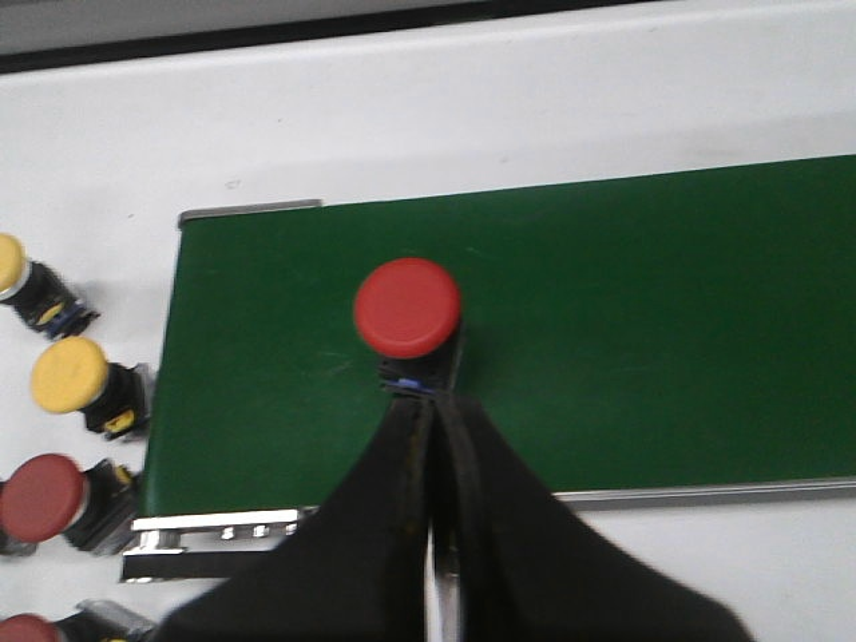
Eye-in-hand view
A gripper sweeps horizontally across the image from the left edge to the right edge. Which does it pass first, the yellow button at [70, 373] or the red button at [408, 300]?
the yellow button
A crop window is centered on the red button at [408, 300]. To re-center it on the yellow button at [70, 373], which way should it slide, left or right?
left
